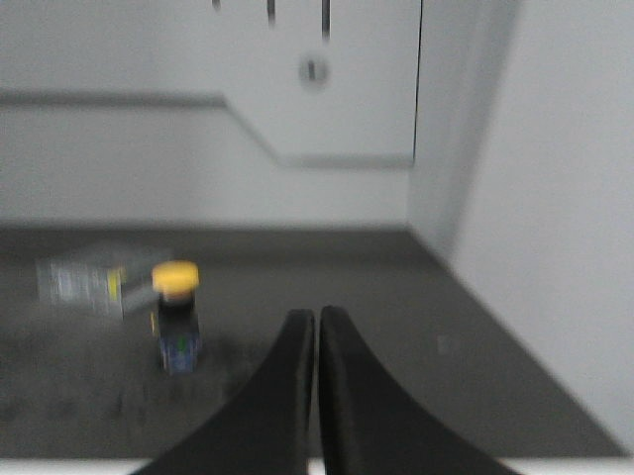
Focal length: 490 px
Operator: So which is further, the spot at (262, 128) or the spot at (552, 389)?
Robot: the spot at (262, 128)
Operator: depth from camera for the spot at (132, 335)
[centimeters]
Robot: 48.3 centimeters
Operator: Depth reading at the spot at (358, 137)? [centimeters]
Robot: 95.2 centimeters
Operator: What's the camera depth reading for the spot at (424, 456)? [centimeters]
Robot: 6.2 centimeters
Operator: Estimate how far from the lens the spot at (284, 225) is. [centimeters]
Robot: 100.5 centimeters
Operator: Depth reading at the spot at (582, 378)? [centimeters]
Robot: 37.4 centimeters
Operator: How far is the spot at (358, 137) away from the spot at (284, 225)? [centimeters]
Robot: 23.1 centimeters
